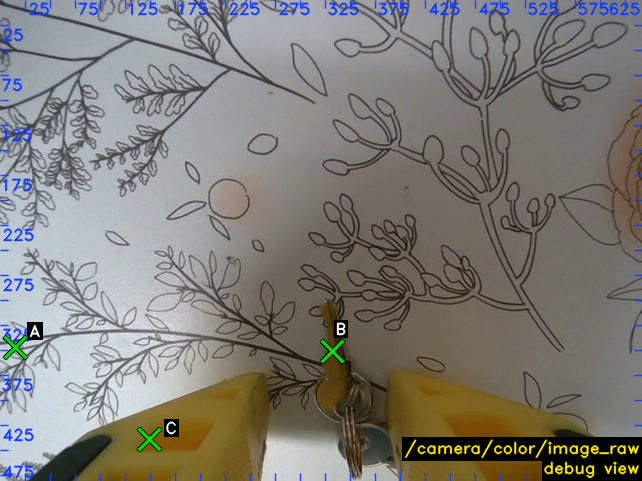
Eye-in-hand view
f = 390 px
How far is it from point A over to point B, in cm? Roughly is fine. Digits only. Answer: 8
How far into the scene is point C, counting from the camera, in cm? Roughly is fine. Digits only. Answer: 6
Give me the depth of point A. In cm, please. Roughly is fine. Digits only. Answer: 10
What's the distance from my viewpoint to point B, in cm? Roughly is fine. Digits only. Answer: 9
